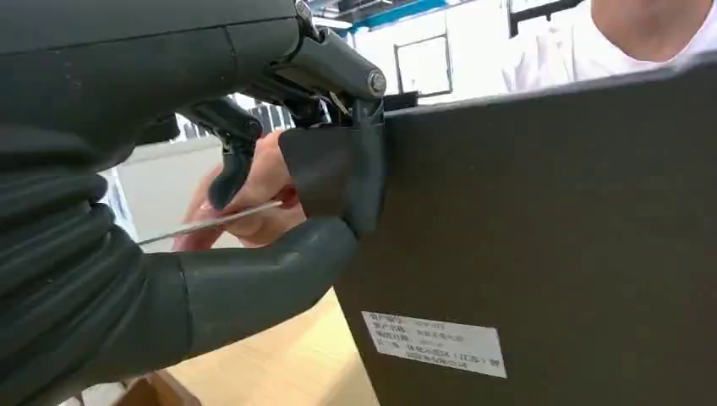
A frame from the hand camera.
**Tell me the distance from the camera to the spot at pixel 545,241. Measure in millimetres.**
118 mm.

**For the log: distance between the spot at pixel 611,185 and the spot at pixel 545,241, in millimetres?**
27 mm.

**Does the spot at pixel 622,182 lie beyond 160 mm of the camera?**
No.

**Kindly provide the distance between the spot at pixel 561,266 and the spot at pixel 622,182. Measure in millimetres.**
34 mm.

